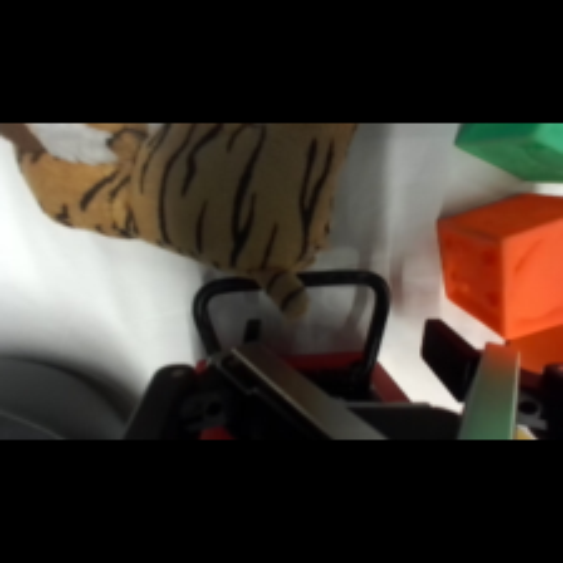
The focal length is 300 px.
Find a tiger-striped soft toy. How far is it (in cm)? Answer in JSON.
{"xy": [250, 199], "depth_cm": 11.2}
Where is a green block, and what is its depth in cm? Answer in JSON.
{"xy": [529, 152], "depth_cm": 14.0}
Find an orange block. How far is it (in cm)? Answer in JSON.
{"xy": [501, 262], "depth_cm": 14.7}
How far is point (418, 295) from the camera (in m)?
0.202
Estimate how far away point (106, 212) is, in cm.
12.3
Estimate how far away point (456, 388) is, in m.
0.122
